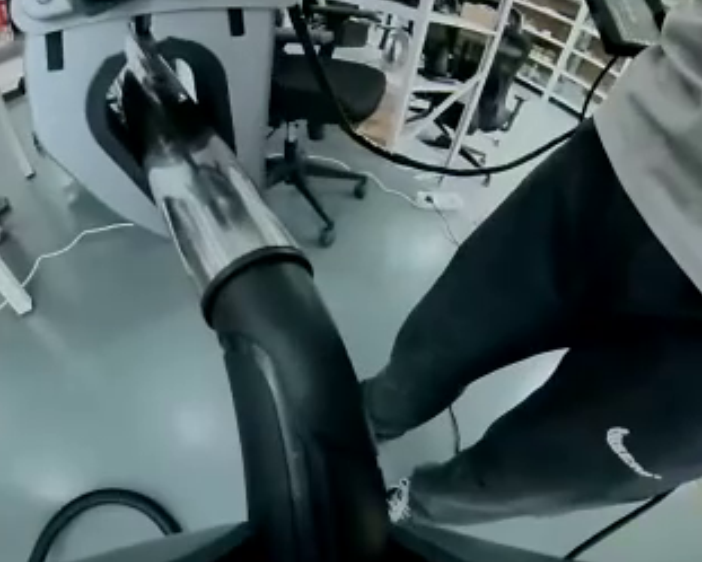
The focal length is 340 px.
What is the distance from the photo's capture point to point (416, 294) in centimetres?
126.1

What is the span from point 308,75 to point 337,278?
2.282 feet

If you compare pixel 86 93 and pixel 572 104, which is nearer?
pixel 86 93

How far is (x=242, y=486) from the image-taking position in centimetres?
69.9

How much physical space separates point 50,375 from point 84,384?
130 mm

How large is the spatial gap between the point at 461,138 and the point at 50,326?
94.35 inches

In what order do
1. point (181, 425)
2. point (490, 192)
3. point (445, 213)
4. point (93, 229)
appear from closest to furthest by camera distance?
point (181, 425) → point (93, 229) → point (445, 213) → point (490, 192)

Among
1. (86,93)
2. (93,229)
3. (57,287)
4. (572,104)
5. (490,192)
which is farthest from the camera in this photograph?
(572,104)

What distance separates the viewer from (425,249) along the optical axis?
4.750ft

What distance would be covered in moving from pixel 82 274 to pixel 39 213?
57.8 cm

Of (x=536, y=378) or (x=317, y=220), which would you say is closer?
(x=536, y=378)

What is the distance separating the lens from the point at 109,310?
3.110 feet

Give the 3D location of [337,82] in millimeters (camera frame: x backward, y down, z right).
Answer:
(-1083, -651, -33)

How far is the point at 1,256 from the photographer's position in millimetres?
1020

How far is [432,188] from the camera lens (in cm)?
180.7

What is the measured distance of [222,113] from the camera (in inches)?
5.40

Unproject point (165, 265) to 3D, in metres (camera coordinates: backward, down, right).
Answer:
(-1.119, -0.076, -0.648)

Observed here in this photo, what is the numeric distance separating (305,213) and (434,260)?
1.856 feet

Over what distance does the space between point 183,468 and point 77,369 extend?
0.460 metres

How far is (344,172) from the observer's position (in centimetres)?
151.5

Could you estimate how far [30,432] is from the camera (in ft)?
2.083

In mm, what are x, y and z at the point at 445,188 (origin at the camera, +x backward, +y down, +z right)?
(-1842, -501, 504)

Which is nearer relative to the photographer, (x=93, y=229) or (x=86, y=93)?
(x=86, y=93)
